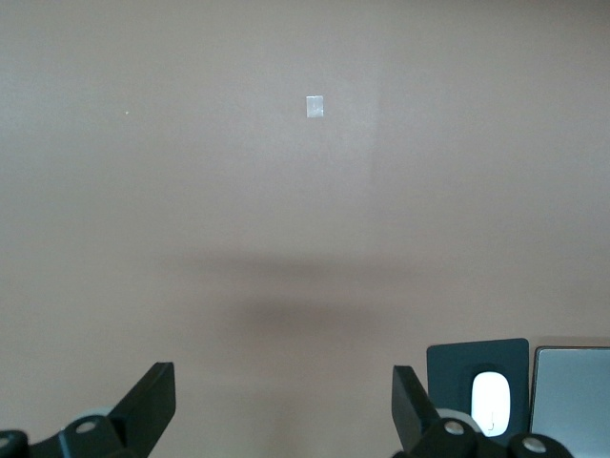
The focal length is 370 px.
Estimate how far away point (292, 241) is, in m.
0.568
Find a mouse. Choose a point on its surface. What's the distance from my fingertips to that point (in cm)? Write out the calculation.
Where the fingertips would meet: at (284, 372), depth ≈ 16.4 cm
Mouse: at (491, 404), depth ≈ 58.5 cm
Forward = object depth − fingertip depth = 58.5 − 16.4 = 42.1 cm
Right of the fingertips ≈ 30.3 cm
Down from the fingertips ≈ 21.1 cm
Distance = √(forward² + right² + down²) = √(42.1² + 30.3² + 21.1²) = 56.0 cm
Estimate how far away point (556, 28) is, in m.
0.511
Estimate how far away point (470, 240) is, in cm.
56.1
